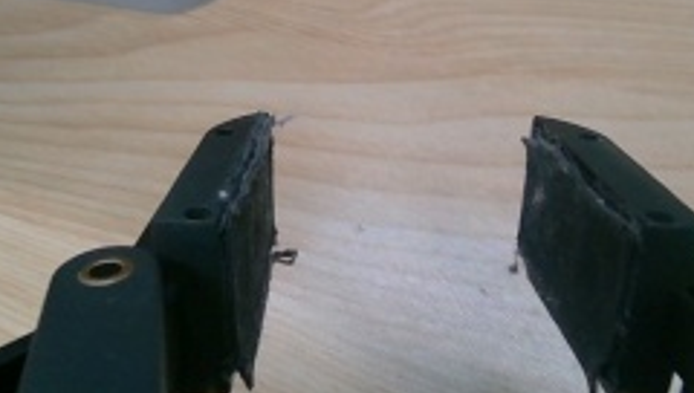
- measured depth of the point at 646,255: 7.4 cm
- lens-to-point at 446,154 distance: 16.5 cm
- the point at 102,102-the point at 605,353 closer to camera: The point at 605,353
